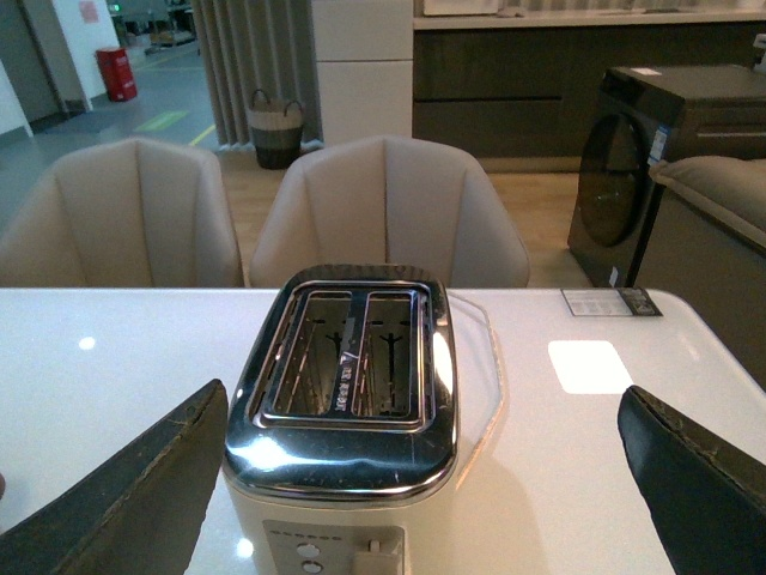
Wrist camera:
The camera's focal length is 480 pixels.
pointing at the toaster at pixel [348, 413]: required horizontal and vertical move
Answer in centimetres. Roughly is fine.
Correction is 3 cm left and 15 cm down.
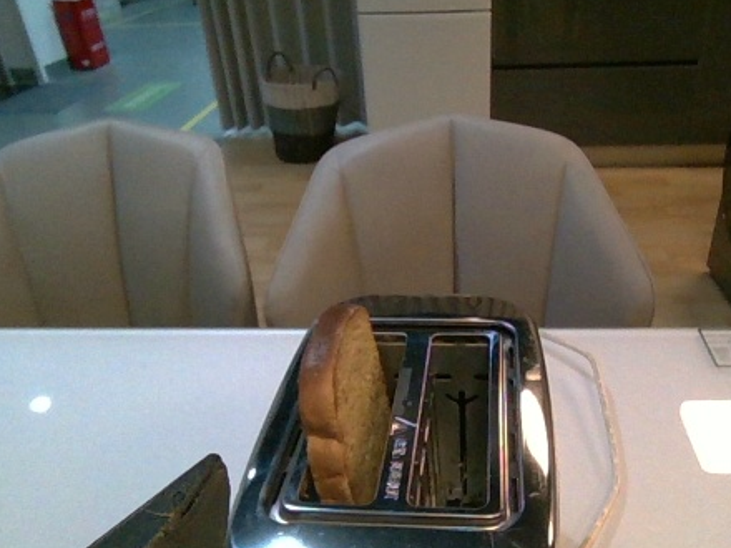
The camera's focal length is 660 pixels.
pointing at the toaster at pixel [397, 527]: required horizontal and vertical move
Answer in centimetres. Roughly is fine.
Correction is 3 cm left and 15 cm down.
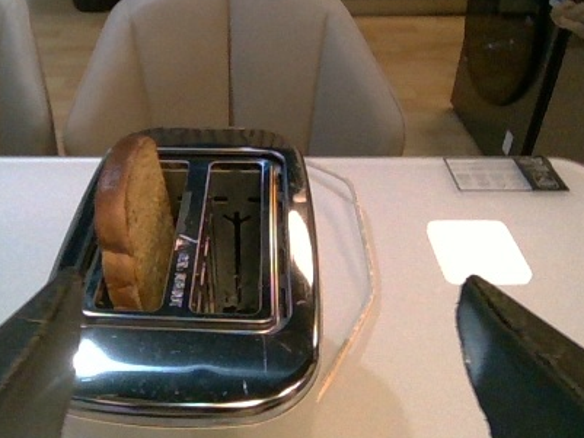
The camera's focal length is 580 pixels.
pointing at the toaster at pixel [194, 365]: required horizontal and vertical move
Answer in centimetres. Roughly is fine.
Correction is 2 cm left and 15 cm down.
